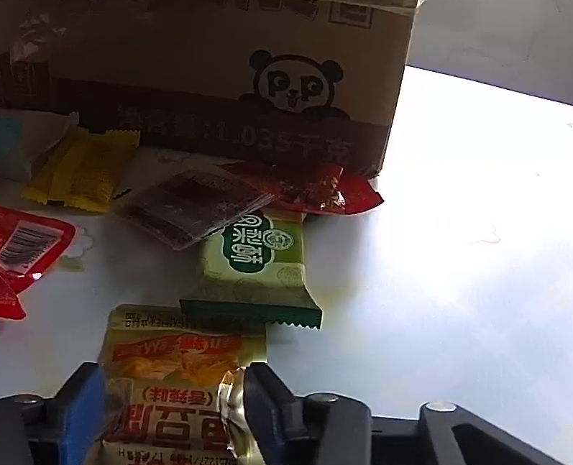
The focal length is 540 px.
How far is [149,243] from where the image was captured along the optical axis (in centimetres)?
23.4

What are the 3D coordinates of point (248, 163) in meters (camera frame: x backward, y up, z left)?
(-0.293, 0.038, 0.020)

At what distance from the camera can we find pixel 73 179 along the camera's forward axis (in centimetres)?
25.2

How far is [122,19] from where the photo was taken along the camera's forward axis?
24.3 cm

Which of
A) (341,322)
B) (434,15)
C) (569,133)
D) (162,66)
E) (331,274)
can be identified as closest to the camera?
(341,322)

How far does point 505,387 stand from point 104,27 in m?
0.25

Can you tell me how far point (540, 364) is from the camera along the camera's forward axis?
0.21m

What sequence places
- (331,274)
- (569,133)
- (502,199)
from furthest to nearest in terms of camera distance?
(569,133), (502,199), (331,274)

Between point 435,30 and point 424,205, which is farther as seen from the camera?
point 435,30

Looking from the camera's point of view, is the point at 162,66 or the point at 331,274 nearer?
the point at 331,274

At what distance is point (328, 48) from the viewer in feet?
0.83

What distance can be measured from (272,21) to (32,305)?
6.77 inches

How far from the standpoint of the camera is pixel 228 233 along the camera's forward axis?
21.8 cm

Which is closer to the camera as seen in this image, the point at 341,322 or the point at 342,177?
the point at 341,322

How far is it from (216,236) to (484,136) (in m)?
0.25

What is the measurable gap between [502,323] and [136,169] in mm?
200

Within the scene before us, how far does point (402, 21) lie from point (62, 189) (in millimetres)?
185

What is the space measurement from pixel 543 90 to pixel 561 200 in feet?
4.93

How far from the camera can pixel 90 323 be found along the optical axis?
193mm

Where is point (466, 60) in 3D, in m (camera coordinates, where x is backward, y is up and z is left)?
(-1.553, 0.526, -0.577)

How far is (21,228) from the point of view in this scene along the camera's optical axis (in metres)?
0.23

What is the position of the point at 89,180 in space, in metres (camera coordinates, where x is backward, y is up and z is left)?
(-0.253, 0.027, 0.097)

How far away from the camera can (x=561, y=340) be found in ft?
0.72
